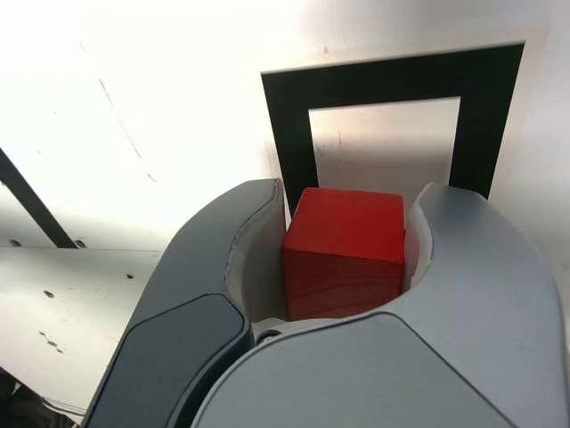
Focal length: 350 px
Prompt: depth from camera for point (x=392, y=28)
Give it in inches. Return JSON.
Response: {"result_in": 5.0}

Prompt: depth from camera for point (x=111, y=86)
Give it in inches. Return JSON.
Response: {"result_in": 6.5}

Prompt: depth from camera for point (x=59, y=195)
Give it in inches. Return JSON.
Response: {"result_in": 8.8}

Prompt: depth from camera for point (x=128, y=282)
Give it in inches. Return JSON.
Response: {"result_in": 10.8}

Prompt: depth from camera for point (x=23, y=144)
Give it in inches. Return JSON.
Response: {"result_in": 8.0}

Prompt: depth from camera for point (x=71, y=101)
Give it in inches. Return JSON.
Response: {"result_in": 6.9}

